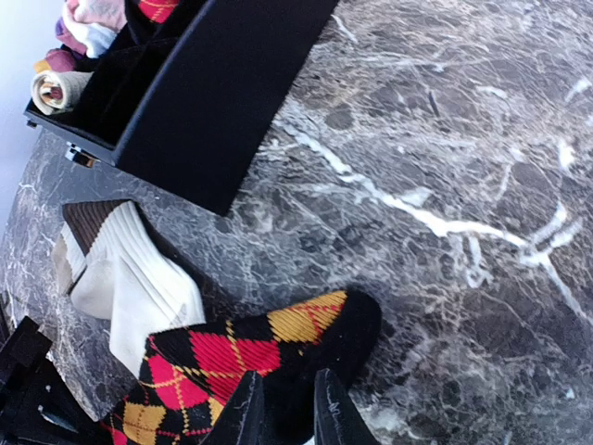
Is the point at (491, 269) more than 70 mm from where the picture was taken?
Yep
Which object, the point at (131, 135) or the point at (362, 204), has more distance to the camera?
The point at (362, 204)
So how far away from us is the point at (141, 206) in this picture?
Around 220 mm
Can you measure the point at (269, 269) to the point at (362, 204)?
Around 55 mm
